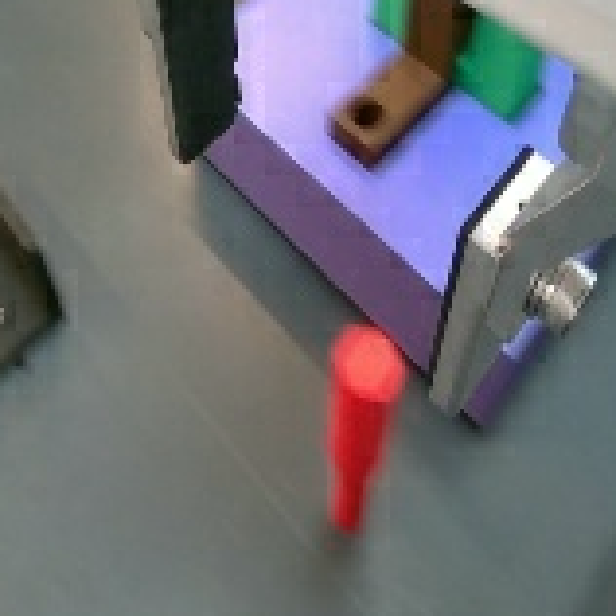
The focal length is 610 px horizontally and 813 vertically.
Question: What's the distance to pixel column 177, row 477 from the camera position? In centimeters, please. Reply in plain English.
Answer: Looking through the camera, pixel column 177, row 477 is about 29.7 centimeters away.

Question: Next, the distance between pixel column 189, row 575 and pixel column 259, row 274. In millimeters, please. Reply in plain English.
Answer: The distance separating pixel column 189, row 575 and pixel column 259, row 274 is roughly 138 millimeters.

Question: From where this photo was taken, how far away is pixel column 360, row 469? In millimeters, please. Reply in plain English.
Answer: Pixel column 360, row 469 sits 240 millimeters from the camera.

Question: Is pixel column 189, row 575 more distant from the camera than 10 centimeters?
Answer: yes

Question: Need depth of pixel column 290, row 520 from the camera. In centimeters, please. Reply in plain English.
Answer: Pixel column 290, row 520 has a depth from the camera of 28.8 centimeters.

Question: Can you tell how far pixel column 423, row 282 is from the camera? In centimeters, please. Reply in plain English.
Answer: The camera sees pixel column 423, row 282 at a depth of 29.0 centimeters.

